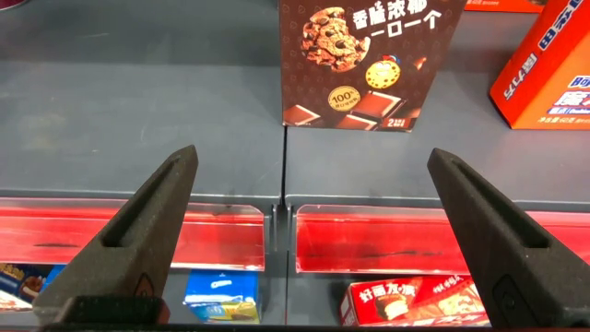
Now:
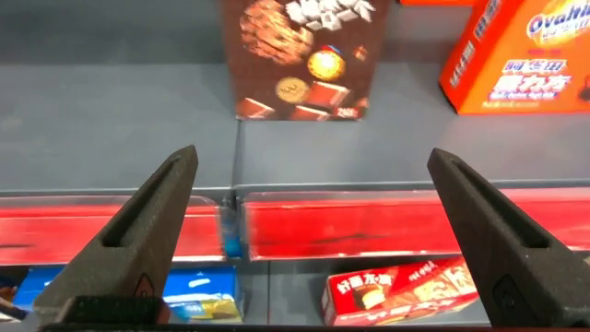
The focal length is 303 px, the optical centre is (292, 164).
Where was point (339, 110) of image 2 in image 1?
[390, 120]
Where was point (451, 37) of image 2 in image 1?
[499, 46]
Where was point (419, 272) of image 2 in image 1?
[444, 284]
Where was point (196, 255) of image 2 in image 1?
[240, 264]
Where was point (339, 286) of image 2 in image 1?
[361, 294]
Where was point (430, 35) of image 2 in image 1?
[477, 44]
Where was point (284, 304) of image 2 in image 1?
[303, 309]
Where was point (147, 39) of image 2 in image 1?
[188, 39]
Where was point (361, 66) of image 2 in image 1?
[419, 77]
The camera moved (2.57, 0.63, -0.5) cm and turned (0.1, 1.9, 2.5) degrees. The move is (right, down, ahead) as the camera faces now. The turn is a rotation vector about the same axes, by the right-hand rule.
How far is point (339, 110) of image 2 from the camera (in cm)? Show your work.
Match in image 1: (390, 120)
Lens distortion: small
With the camera's turn undone = (390, 120) rotated by (-0.1, -1.9, -2.5) degrees = (377, 117)
Shift in x = 377 − 339 = 38 px
Pixels from centre = 377 − 292 = 85 px
Depth = (focal length × move right − pixels from centre × move ahead) / shift = (303 × 2.57 − 85 × (-0.5)) / 38 = (778.71 − (-42.5)) / 38 = 821.21 / 38 = 21.6 cm
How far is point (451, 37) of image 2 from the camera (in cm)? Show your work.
Match in image 1: (499, 46)
Lens distortion: small
With the camera's turn undone = (499, 46) rotated by (-0.1, -1.9, -2.5) degrees = (479, 41)
Shift in x = 479 − 451 = 28 px
Pixels from centre = 479 − 292 = 187 px
Depth = (focal length × move right − pixels from centre × move ahead) / shift = (303 × 2.57 − 187 × (-0.5)) / 28 = (778.71 − (-93.5)) / 28 = 872.21 / 28 = 31.2 cm
